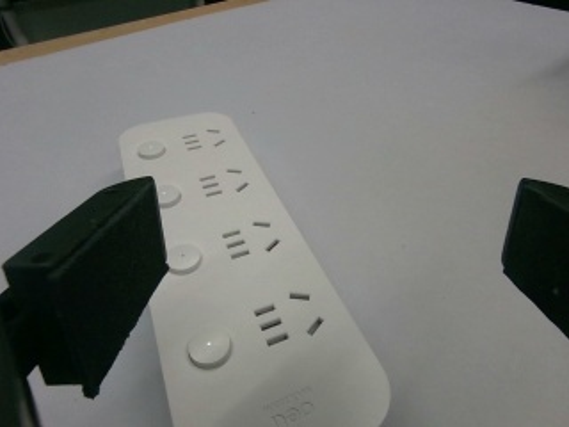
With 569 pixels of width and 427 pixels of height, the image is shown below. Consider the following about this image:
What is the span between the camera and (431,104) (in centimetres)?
32.2

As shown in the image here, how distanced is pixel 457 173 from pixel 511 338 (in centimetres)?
12.0

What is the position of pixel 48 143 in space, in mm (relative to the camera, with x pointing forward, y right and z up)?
(287, -169, 51)

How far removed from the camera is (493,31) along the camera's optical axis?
45.7 cm

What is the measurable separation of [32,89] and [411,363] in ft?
1.235

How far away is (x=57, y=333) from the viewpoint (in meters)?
0.064

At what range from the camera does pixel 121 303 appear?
78 millimetres

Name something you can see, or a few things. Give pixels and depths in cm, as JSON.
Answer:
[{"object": "power strip", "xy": [240, 267], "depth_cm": 16.1}]

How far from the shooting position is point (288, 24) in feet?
1.570

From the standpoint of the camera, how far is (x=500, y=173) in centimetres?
25.0

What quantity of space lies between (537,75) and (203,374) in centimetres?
40.7

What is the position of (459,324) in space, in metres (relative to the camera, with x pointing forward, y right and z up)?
(0.170, 0.080, -0.051)

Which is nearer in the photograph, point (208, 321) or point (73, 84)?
point (208, 321)

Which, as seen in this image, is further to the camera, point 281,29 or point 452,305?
point 281,29

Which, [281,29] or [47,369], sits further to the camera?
[281,29]

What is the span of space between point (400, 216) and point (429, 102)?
15.1 cm

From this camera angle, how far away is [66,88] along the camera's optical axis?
0.352m

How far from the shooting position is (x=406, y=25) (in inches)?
18.59
